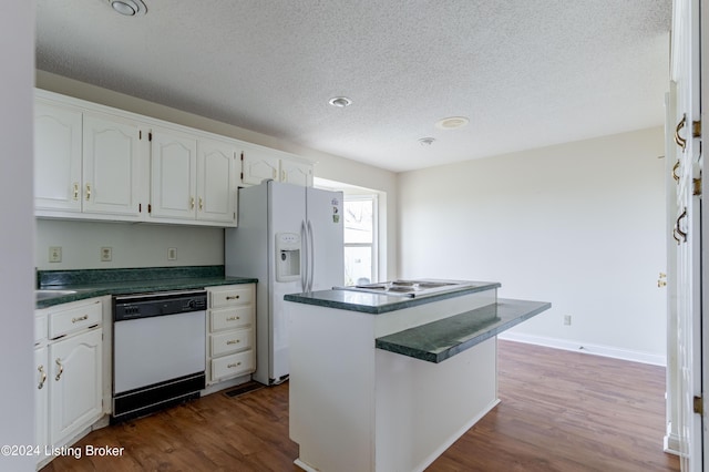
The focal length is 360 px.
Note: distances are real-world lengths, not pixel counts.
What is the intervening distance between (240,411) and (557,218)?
4.03 meters

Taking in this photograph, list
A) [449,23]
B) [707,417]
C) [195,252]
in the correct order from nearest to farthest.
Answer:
[707,417] < [449,23] < [195,252]

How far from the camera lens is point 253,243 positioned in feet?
10.7

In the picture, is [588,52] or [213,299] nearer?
[588,52]

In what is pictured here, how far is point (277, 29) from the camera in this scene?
205 centimetres

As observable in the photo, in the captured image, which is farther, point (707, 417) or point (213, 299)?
point (213, 299)

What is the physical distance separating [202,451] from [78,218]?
69.3 inches

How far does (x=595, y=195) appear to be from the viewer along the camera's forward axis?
411 cm

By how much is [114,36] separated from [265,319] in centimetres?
228

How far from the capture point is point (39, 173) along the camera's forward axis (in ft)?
7.47

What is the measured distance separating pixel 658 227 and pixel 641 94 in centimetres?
155

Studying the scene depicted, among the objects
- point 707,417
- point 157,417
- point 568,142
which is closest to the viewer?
point 707,417

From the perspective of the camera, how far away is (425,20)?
1.98m

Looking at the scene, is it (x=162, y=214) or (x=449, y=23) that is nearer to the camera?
(x=449, y=23)

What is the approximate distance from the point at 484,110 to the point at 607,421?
8.59 ft

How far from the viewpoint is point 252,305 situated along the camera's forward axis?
323 centimetres

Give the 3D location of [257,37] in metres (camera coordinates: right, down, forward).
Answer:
(-0.58, -1.18, 2.13)

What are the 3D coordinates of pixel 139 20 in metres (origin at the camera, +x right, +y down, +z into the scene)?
(-1.19, -1.19, 1.97)

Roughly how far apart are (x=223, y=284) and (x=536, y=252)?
372 cm

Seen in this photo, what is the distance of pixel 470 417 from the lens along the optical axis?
2455 mm

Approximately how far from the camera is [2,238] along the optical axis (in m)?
0.53

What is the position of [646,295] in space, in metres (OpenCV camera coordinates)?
(3.11, 0.63, 3.81)

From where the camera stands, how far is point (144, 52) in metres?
2.30
